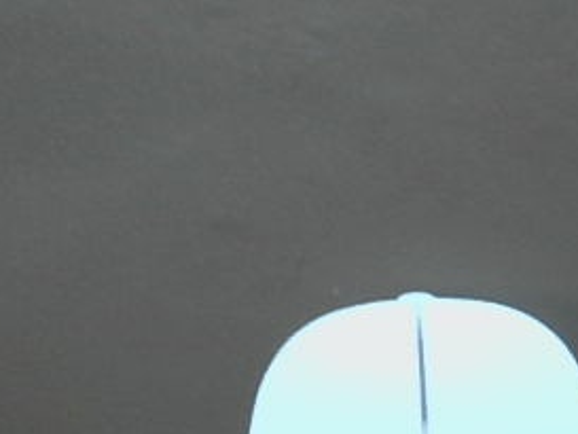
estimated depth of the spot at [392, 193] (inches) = 6.5
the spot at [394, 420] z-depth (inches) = 5.9
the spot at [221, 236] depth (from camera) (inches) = 6.6
